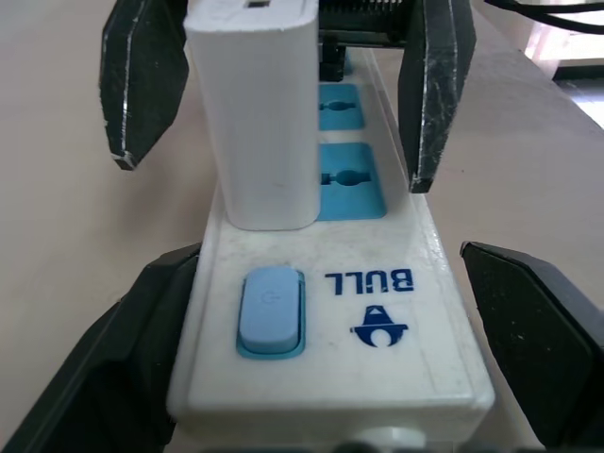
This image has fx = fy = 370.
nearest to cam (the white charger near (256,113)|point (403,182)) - the white charger near (256,113)
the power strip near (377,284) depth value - 77 millimetres
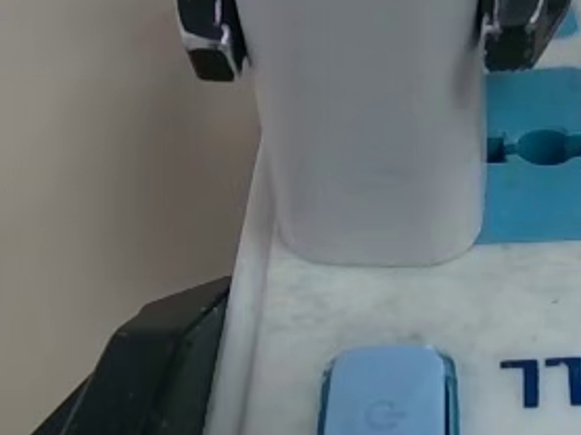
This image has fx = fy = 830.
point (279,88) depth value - 78 millimetres
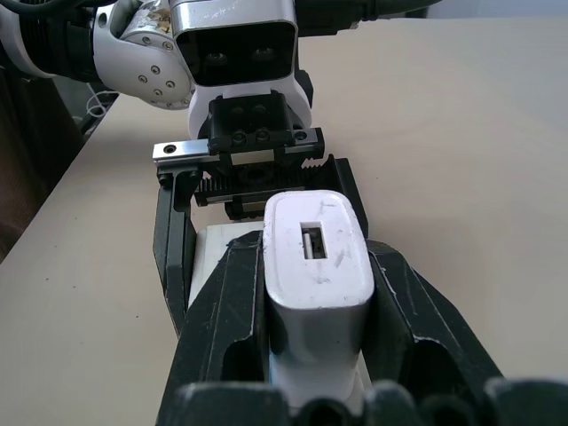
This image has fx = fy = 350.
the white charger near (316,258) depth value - 80 millimetres
